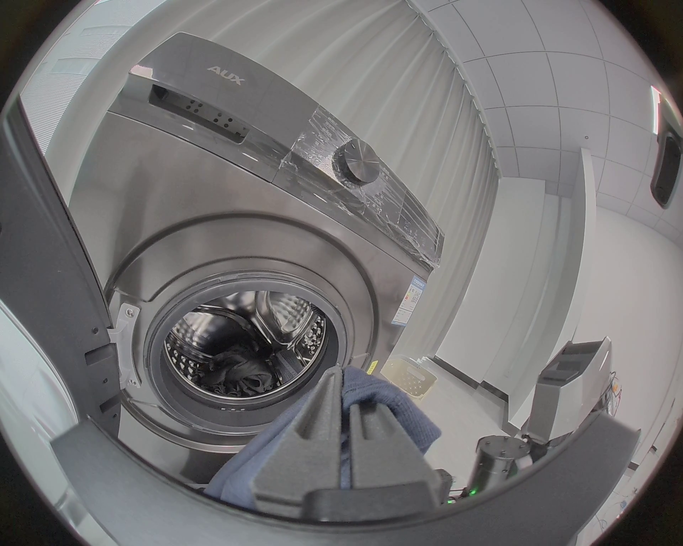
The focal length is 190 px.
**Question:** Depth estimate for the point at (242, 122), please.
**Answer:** ~5.2 in

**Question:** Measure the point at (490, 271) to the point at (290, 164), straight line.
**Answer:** ~104.6 in

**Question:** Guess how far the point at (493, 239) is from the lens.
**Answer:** ~78.9 in

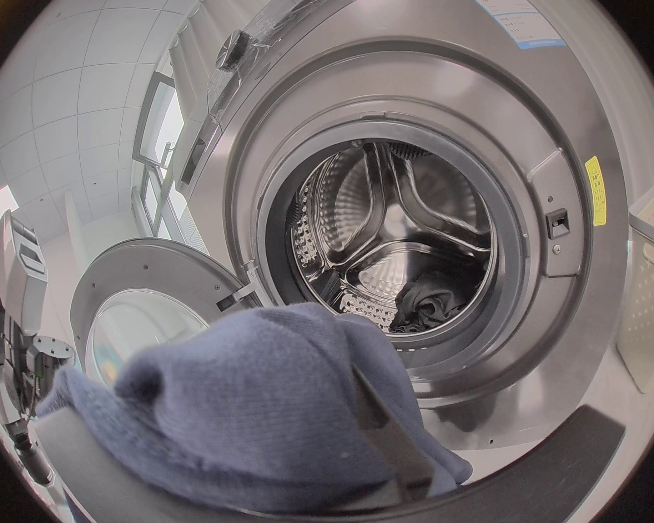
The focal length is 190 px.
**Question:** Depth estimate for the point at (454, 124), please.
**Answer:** ~4.1 in

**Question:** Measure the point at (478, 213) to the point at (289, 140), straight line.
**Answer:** ~15.9 in

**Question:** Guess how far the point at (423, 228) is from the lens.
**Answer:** ~15.7 in

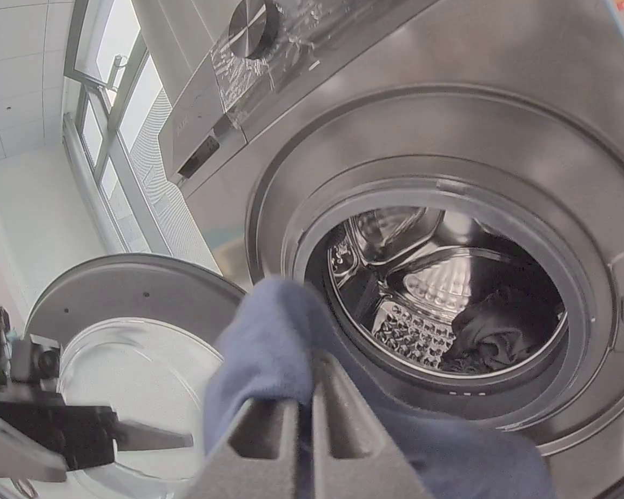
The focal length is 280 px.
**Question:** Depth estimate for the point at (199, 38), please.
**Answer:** ~31.6 in

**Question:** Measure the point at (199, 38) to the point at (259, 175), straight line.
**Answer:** ~36.6 in

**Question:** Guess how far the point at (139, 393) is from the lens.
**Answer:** ~11.8 in

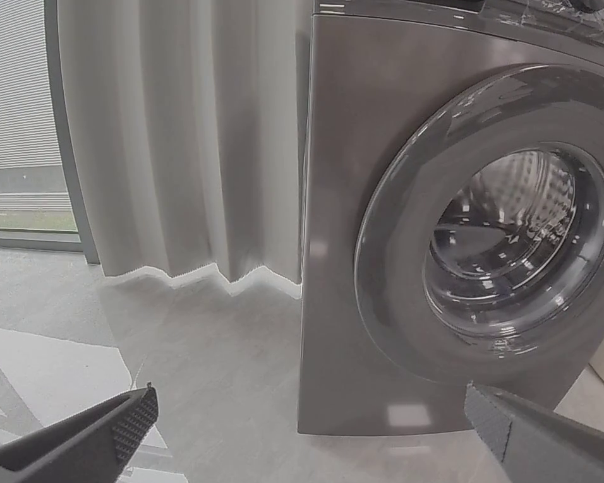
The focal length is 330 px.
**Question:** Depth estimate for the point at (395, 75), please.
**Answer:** ~11.6 in

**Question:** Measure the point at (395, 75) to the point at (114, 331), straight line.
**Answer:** ~37.1 in

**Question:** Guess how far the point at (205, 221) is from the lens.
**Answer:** ~39.5 in

